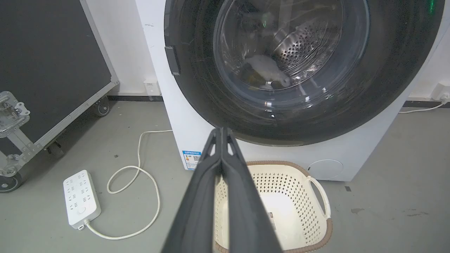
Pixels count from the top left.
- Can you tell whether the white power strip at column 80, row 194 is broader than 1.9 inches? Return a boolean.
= true
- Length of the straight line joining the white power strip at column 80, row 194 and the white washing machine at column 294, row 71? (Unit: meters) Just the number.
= 0.84
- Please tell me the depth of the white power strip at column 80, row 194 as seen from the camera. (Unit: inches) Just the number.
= 25
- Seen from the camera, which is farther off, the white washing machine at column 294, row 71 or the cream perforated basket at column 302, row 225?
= cream perforated basket
